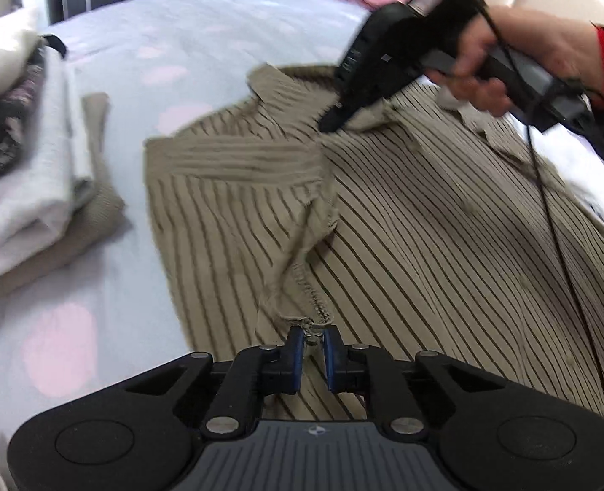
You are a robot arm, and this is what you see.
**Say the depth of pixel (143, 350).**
184 millimetres

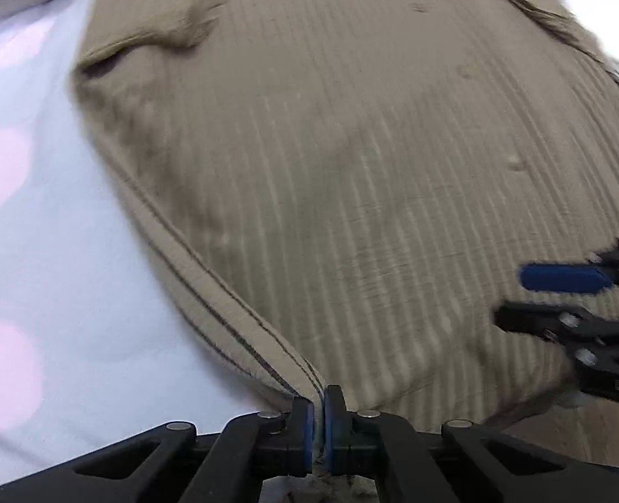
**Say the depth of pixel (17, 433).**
189 millimetres

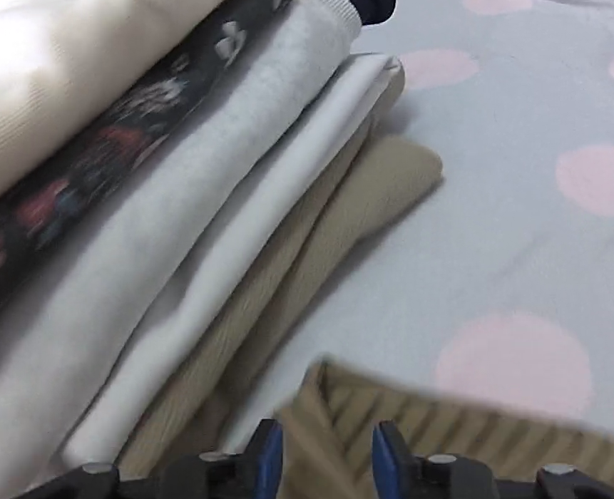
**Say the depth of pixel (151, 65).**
204 millimetres

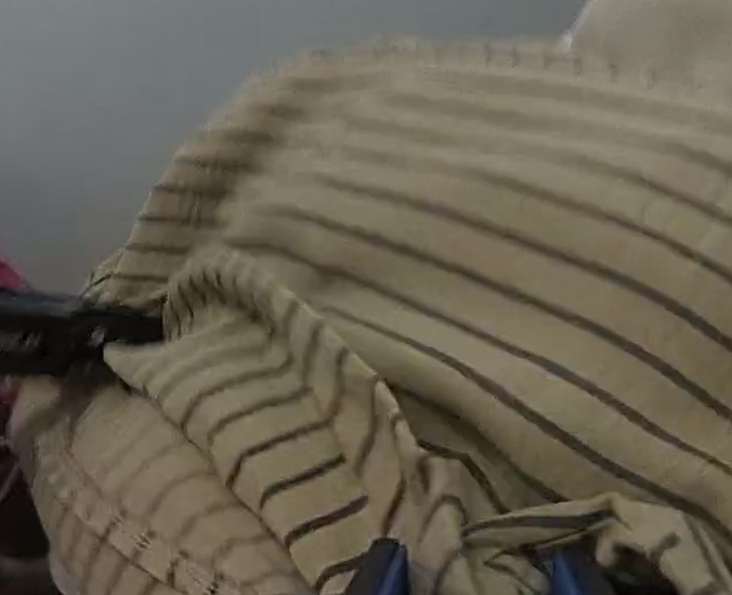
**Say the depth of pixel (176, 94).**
1266 millimetres

